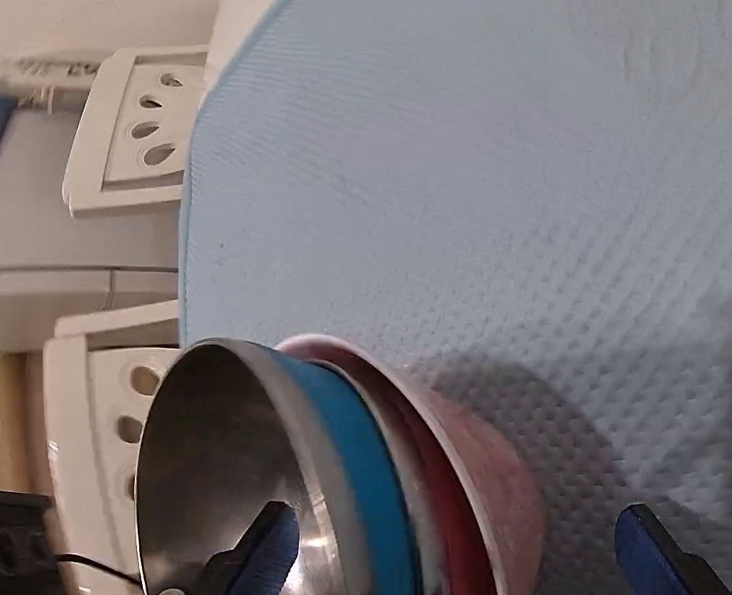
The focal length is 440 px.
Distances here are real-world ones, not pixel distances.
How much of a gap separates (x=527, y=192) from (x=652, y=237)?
47mm

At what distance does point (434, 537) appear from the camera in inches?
3.48

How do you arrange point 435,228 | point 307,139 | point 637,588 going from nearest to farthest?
point 637,588 < point 435,228 < point 307,139

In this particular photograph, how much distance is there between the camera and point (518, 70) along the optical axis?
148mm

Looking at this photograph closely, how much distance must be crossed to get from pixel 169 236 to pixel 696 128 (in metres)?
1.132

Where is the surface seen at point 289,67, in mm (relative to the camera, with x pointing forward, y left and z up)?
(298, 64, 176)

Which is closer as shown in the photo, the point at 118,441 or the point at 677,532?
the point at 677,532

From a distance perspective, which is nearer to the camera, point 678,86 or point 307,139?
point 678,86

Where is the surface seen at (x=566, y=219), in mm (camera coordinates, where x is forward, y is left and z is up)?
(129, -62, 27)

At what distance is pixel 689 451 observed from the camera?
0.090 metres

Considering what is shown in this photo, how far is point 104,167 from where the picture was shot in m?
0.520

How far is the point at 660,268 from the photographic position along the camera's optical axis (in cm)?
10.4

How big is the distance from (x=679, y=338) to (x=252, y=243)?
265mm

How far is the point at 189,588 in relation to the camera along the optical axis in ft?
0.243

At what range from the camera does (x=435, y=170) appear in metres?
0.175

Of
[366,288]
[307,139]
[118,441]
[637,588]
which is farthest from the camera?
[118,441]

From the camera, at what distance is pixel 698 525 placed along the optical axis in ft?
0.273

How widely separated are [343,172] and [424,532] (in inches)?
7.17

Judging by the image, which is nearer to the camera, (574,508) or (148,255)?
(574,508)

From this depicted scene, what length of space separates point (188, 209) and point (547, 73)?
1.291 feet

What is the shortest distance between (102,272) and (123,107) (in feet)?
1.549

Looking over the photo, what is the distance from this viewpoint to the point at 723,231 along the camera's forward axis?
0.090 m

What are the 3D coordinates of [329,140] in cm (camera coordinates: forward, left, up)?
(24.0, 2.4, 9.0)
